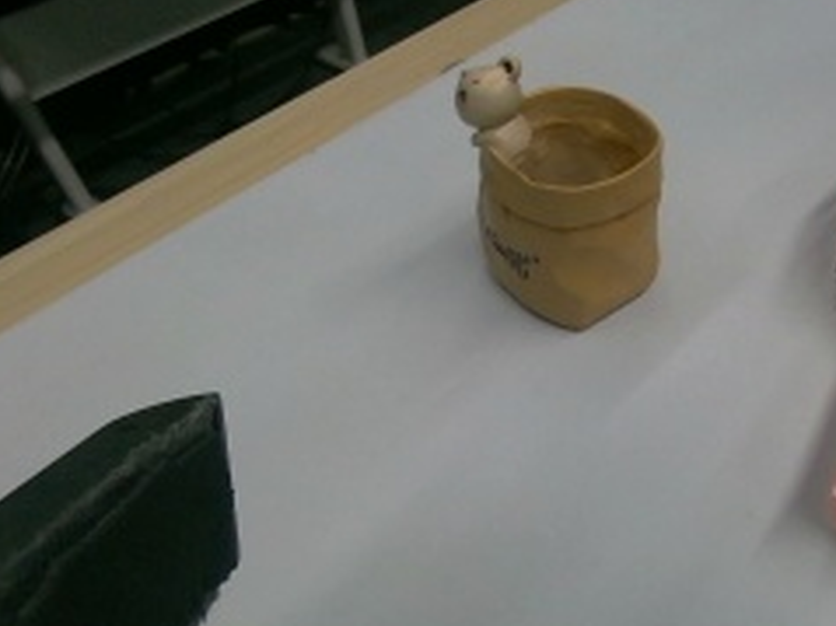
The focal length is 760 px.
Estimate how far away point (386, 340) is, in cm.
34.8
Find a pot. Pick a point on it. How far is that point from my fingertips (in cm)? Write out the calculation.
Where the fingertips would meet: pixel (600, 421), depth ≈ 11.4 cm
Pot: pixel (575, 204), depth ≈ 28.8 cm
Forward = object depth - fingertip depth = 28.8 - 11.4 = 17.4 cm
Right of the fingertips ≈ 0.5 cm
Down from the fingertips ≈ -7.0 cm
Total distance = √(forward² + right² + down²) = √(17.4² + 0.5² + (-7.0)²) = 18.8 cm
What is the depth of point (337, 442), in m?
0.313
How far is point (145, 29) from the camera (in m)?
1.591
